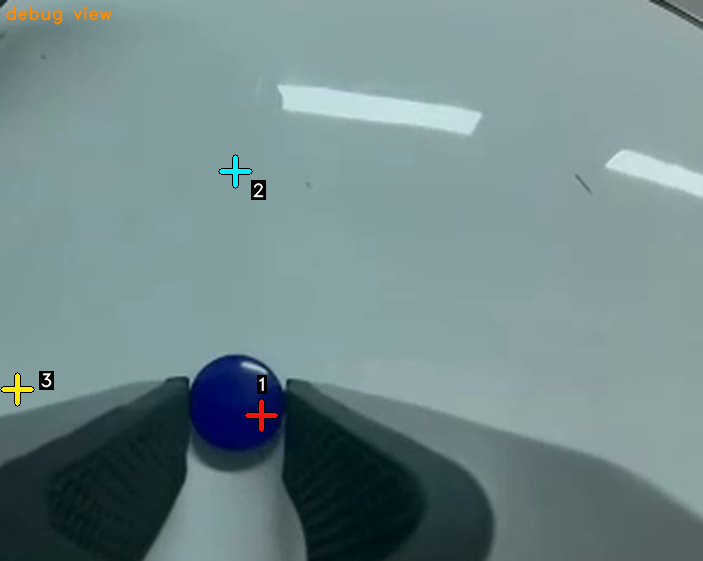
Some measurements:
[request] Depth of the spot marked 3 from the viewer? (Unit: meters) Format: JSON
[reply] {"value_m": 0.100}
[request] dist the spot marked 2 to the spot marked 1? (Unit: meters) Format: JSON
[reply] {"value_m": 0.097}
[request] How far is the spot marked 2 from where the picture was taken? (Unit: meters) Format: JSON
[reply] {"value_m": 0.141}
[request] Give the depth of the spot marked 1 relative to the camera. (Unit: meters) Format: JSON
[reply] {"value_m": 0.106}
